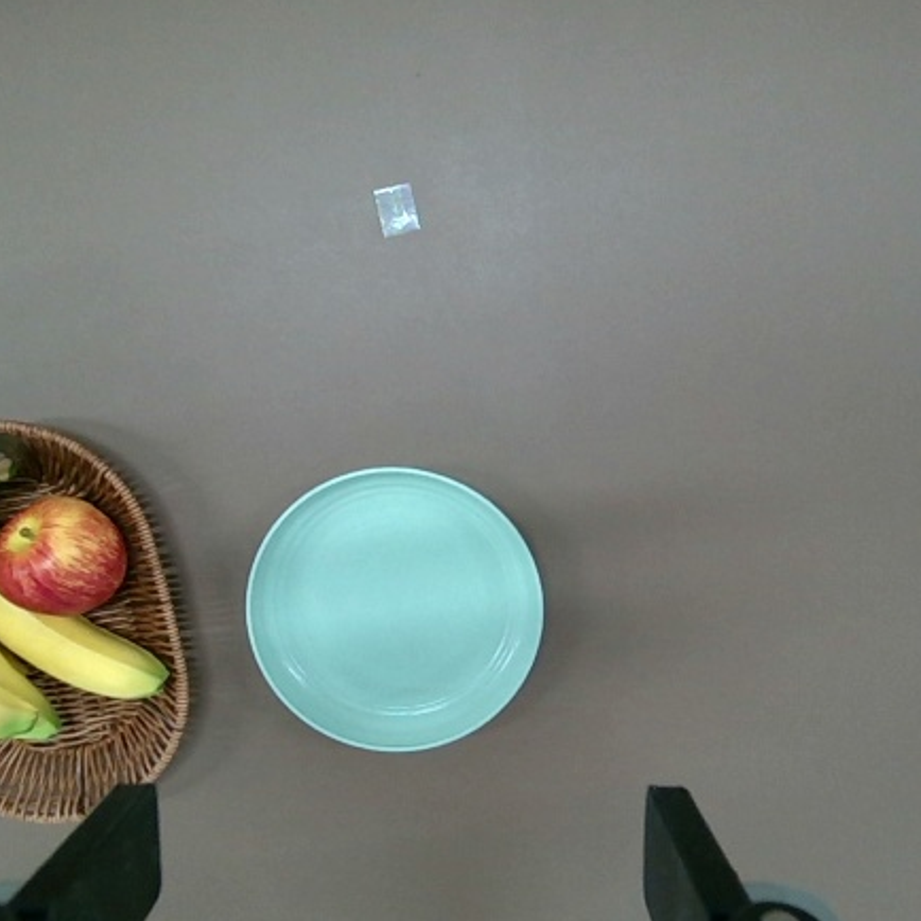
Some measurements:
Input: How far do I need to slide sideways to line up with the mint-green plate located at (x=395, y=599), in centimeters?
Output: Left by 3 cm.
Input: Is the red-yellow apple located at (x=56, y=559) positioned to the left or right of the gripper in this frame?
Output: Left.
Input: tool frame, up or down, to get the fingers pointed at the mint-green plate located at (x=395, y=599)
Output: Down.
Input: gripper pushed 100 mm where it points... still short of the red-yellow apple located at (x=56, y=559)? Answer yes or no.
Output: Yes.
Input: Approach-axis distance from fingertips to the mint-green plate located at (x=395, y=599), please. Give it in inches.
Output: 16 in.
